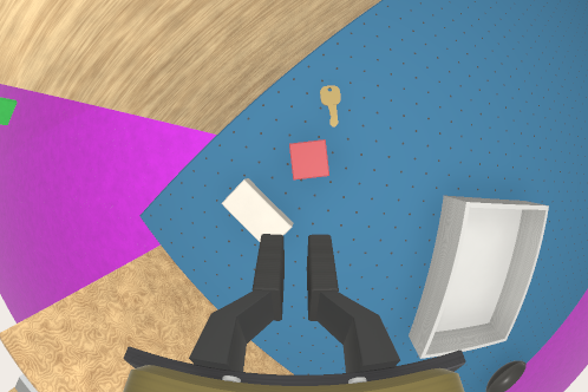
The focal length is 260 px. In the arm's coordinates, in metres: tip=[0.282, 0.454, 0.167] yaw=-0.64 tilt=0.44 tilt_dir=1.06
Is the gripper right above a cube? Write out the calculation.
Cube: at (309, 159)
Where the gripper would land: (304, 206)
Gap right in the image ~ 0.004 m
Gap up in the image ~ 0.044 m
Image right, in the arm's axes = (cos(yaw), sin(yaw)) = (cos(-0.64), sin(-0.64)) = (0.802, -0.597)
Image up, in the arm's axes = (-sin(yaw), cos(yaw)) = (0.597, 0.802)
Move = gap right * image right + gap up * image up = 0.004 * (0.802, -0.597) + 0.044 * (0.597, 0.802) = (0.029, 0.033) m
Target = tip + move = (0.282, 0.454) + (0.029, 0.033) = (0.311, 0.487) m
Distance to move = sqrt(0.029**2 + 0.033**2) = 0.044 m
Lined up (within 0.02 m)? 0.044 >= 0.02, so no
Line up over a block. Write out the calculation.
Block: at (256, 210)
Where the gripper would land: (304, 206)
Gap right in the image ~ -0.042 m
Gap up in the image ~ -0.001 m
Image right, in the arm's axes = (cos(yaw), sin(yaw)) = (cos(-0.64), sin(-0.64)) = (0.802, -0.597)
Image up, in the arm's axes = (-sin(yaw), cos(yaw)) = (0.597, 0.802)
Move = gap right * image right + gap up * image up = -0.042 * (0.802, -0.597) + (-0.001) * (0.597, 0.802) = (-0.034, 0.024) m
Target = tip + move = (0.282, 0.454) + (-0.034, 0.024) = (0.248, 0.478) m
Distance to move = sqrt((-0.034)**2 + 0.024**2) = 0.042 m
Lined up already (within 0.02 m)? 0.042 >= 0.02, so no
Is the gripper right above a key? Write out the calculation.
Key: at (331, 102)
Where the gripper would land: (304, 206)
Gap right in the image ~ 0.024 m
Gap up in the image ~ 0.098 m
Image right, in the arm's axes = (cos(yaw), sin(yaw)) = (cos(-0.64), sin(-0.64)) = (0.802, -0.597)
Image up, in the arm's axes = (-sin(yaw), cos(yaw)) = (0.597, 0.802)
Move = gap right * image right + gap up * image up = 0.024 * (0.802, -0.597) + 0.098 * (0.597, 0.802) = (0.078, 0.064) m
Target = tip + move = (0.282, 0.454) + (0.078, 0.064) = (0.360, 0.518) m
Distance to move = sqrt(0.078**2 + 0.064**2) = 0.101 m
Lined up (within 0.02 m)? 0.101 >= 0.02, so no
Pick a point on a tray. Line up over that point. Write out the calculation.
Tray: at (478, 275)
Where the gripper would land: (304, 206)
Gap right in the image ~ 0.204 m
Gap up in the image ~ -0.088 m
Image right, in the arm's axes = (cos(yaw), sin(yaw)) = (cos(-0.64), sin(-0.64)) = (0.802, -0.597)
Image up, in the arm's axes = (-sin(yaw), cos(yaw)) = (0.597, 0.802)
Move = gap right * image right + gap up * image up = 0.204 * (0.802, -0.597) + (-0.088) * (0.597, 0.802) = (0.111, -0.192) m
Target = tip + move = (0.282, 0.454) + (0.111, -0.192) = (0.393, 0.262) m
Distance to move = sqrt(0.111**2 + (-0.192)**2) = 0.222 m
Lined up already (within 0.02 m)? 0.222 >= 0.02, so no
